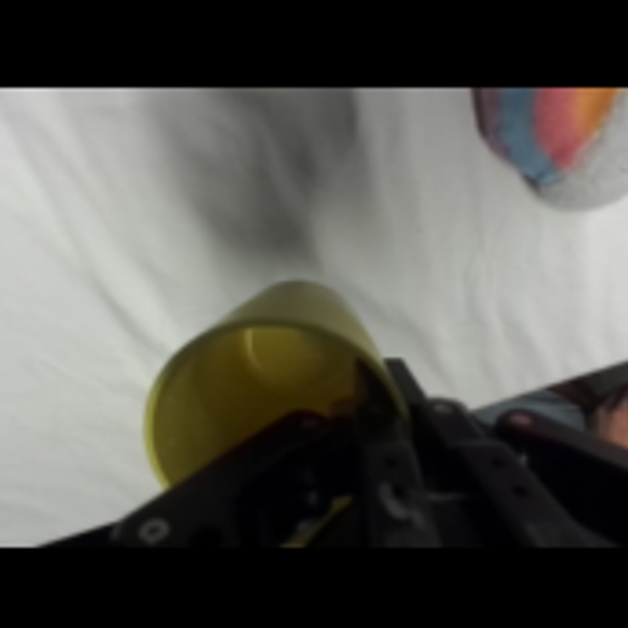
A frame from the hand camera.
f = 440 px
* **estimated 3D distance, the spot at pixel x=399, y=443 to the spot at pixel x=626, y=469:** 1.9 inches
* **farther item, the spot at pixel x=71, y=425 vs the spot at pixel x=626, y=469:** The spot at pixel x=71, y=425
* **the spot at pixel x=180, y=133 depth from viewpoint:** 9.9 inches
